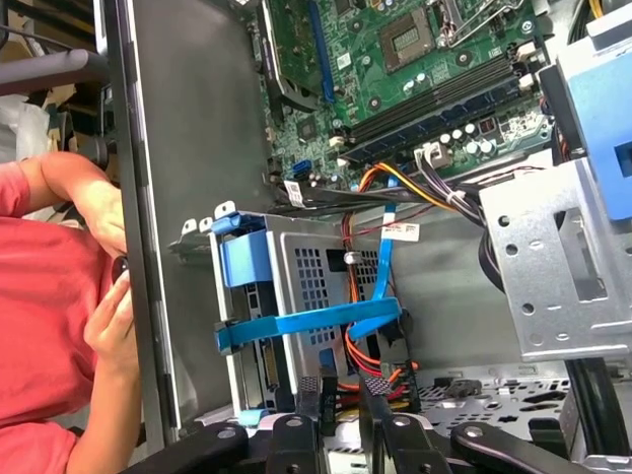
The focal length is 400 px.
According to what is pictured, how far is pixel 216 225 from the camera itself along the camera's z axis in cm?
22.7

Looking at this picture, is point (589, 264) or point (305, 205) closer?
point (589, 264)

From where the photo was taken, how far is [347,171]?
35.0cm

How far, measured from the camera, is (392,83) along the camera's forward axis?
32.9cm

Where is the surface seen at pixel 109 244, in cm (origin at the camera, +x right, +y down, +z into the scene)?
(-27.5, 0.9, 53.1)

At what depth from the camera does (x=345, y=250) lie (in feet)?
0.937

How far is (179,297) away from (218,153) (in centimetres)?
12.9

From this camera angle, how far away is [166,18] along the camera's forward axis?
1.070 feet

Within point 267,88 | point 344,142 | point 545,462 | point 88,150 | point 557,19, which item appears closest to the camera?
point 545,462

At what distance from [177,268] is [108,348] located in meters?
0.298

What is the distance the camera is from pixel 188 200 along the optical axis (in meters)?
0.290

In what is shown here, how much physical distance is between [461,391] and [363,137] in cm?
20.4

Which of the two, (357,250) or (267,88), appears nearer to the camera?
(357,250)

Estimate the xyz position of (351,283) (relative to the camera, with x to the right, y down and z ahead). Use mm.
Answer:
(24, 32, 276)

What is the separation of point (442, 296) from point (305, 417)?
0.222m

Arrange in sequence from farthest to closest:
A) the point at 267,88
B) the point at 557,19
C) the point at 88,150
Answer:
1. the point at 88,150
2. the point at 267,88
3. the point at 557,19

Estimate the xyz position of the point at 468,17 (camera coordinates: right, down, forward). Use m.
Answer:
(0.111, -0.160, 0.292)

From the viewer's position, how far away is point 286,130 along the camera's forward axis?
1.300 ft

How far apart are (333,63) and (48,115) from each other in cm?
234.6

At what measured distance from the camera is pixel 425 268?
1.069ft

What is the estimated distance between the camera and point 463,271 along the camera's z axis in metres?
0.307

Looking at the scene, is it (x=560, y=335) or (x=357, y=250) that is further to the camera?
(x=357, y=250)

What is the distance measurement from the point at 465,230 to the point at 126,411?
0.557 meters
